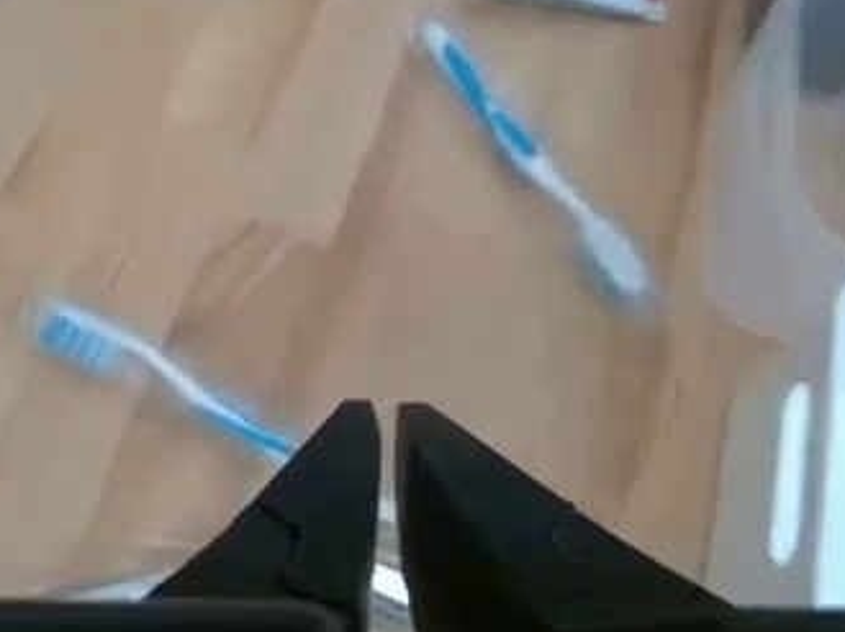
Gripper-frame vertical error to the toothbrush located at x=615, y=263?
Down by 4.9 cm
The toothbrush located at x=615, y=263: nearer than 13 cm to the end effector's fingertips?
No
